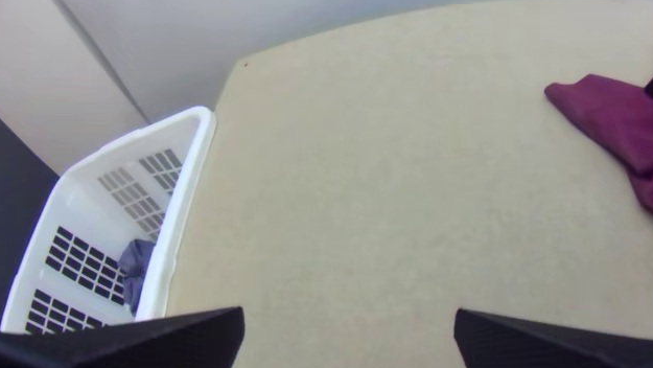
- Distance between the surface at <42, 144> and the surface at <217, 361> please
Use centimetres. Tell me briefly.
- About 127.0 cm.
- Distance between the surface at <71, 180> and the surface at <310, 257> please
Use centimetres. Tell me briefly.
- About 56.7 cm.
- Distance between the surface at <505, 328> and the surface at <513, 345> please
Use centimetres. Tell me briefly.
- About 0.5 cm.
- distance camera the surface at <71, 180>
Use centimetres. Answer in a sentence.
- Its depth is about 56.5 cm.
